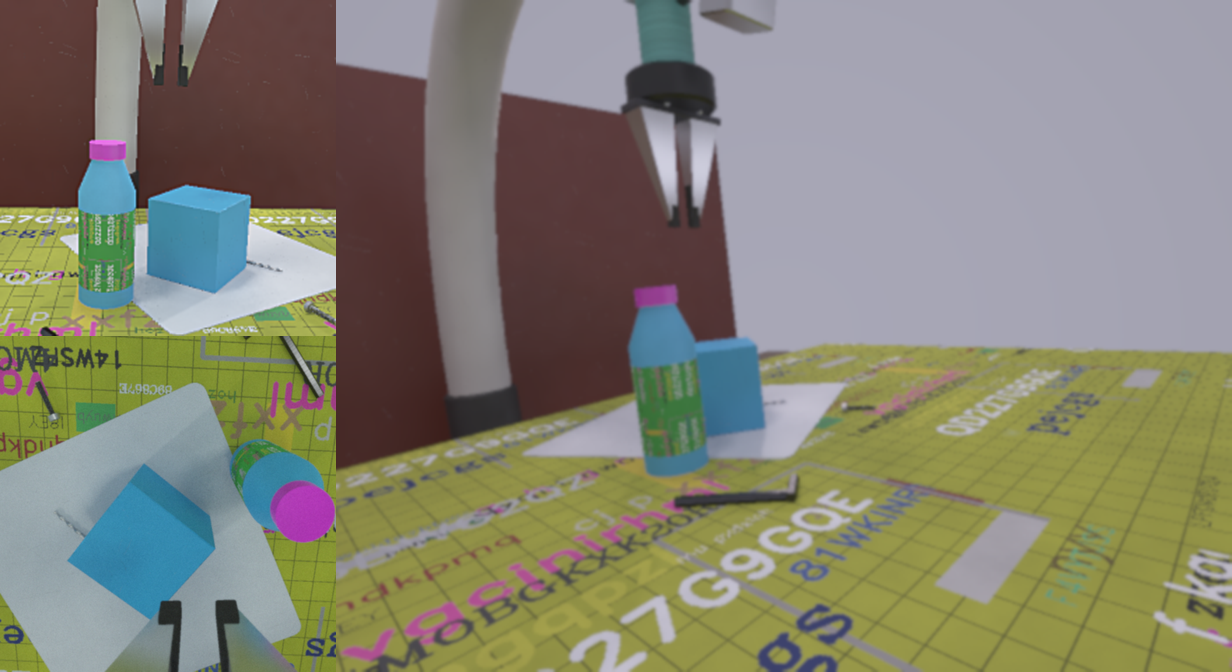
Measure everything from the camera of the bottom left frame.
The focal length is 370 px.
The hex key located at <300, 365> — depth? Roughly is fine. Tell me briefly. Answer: Maybe 285 millimeters.
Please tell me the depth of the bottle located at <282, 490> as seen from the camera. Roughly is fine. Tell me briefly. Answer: The depth is 187 millimeters.
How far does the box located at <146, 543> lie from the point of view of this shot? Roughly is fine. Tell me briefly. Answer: Roughly 255 millimeters.
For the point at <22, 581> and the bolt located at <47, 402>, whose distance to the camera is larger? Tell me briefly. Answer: The point at <22, 581> lies farther out.
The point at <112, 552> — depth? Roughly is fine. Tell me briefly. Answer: Roughly 259 millimeters.
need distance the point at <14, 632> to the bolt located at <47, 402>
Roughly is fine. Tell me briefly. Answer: They're about 227 millimeters apart.
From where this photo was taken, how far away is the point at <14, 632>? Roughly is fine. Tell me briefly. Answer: I'd say 374 millimeters.
